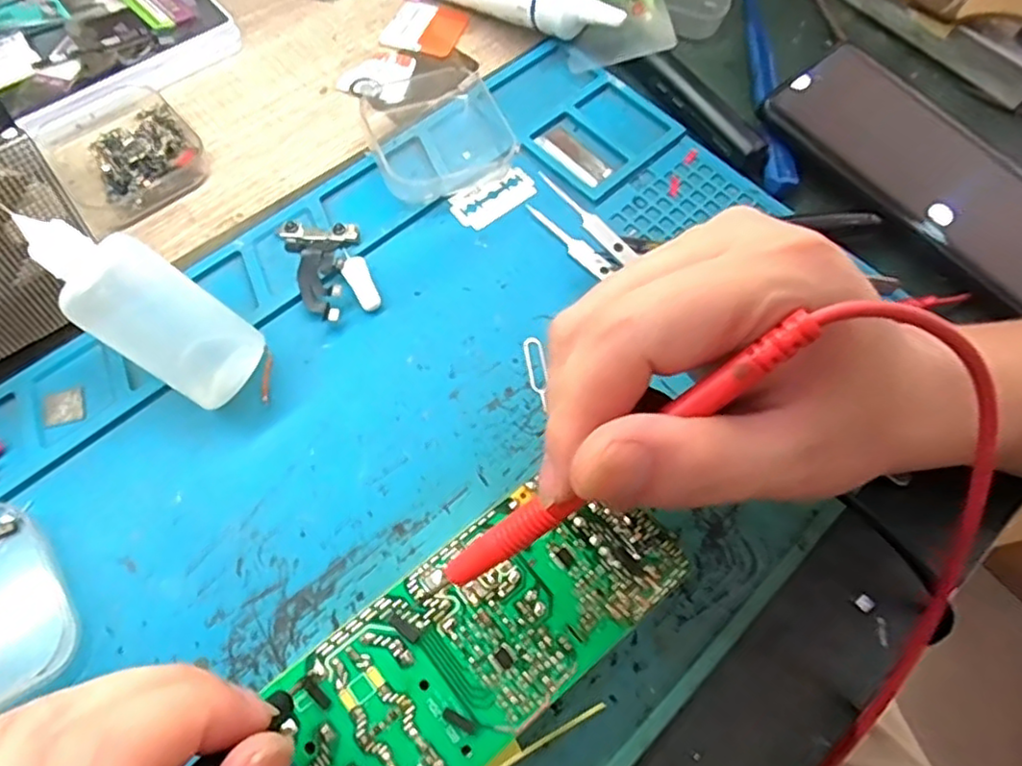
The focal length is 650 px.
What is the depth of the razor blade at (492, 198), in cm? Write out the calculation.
Edges: (457, 219), (529, 175)
Actual span ≈ 4.0 cm
Span in the image = √((529 - 457)² + (219 - 175)²) = 84 px
Depth = focal length × actual span / span in the image = 650 × 4.0 / 84 = 31.0 cm
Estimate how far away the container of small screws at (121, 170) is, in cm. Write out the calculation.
Edges: (66, 191), (188, 122)
Actual span ≈ 6.4 cm
Span in the image = √((188 - 66)² + (191 - 122)²) = 140 px
Depth = focal length × actual span / span in the image = 650 × 6.4 / 140 = 29.7 cm
